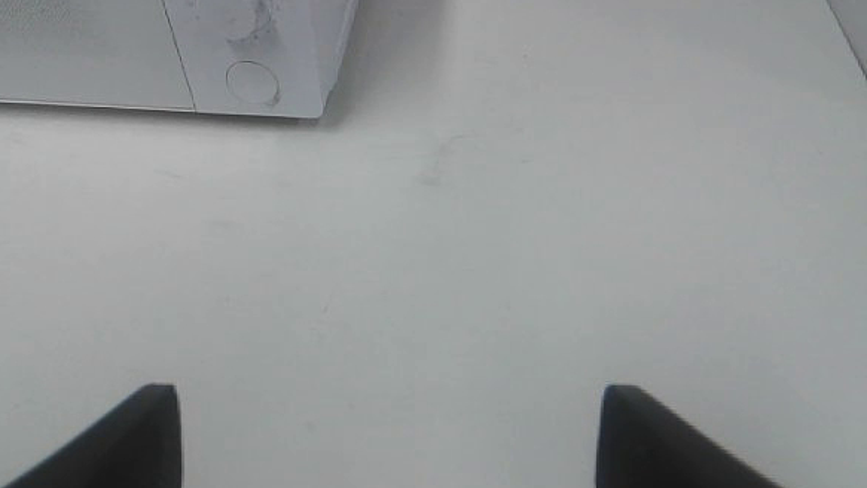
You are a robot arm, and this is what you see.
For the round button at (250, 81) to line up with the gripper, a person would need to move it in this view to the right.
Best lateral move for the gripper to clear the round control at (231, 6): right.
Vertical direction in the photo, the round control to the round button: down.
